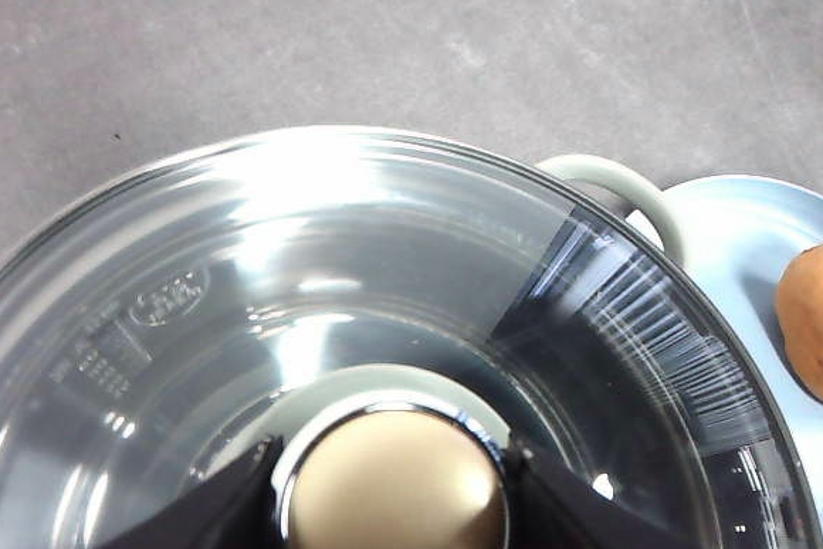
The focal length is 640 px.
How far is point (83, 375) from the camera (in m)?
0.160
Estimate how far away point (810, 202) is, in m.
0.364
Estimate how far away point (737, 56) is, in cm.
41.3
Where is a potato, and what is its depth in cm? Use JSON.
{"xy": [805, 294], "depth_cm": 30.5}
